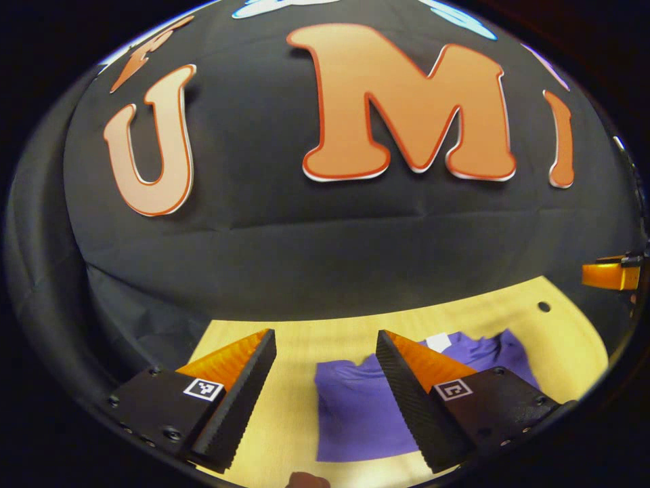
<question>I'd like to know the distance between the black cloth wall at (326, 257) and the surface at (415, 131). Answer in m.</question>
<answer>about 0.272 m</answer>
<question>Which is the far one, the black cloth wall at (326, 257) or the surface at (265, 316)?</question>
<answer>the surface at (265, 316)</answer>
<question>Estimate the camera's range to the surface at (421, 218). Answer in m.</question>
<answer>about 0.332 m</answer>
<question>Give the depth of the surface at (334, 258) relative to the camera. Answer in m.</question>
<answer>about 0.378 m</answer>
<question>Report the point-to-point distance between the surface at (412, 379) and the surface at (473, 215). Answer in m.</question>
<answer>about 0.359 m</answer>
<question>For this image, determine the depth of the surface at (473, 215). Answer in m.</question>
<answer>about 0.322 m</answer>
<question>Quick one: depth of the surface at (415, 131), in m?</question>
<answer>about 0.242 m</answer>
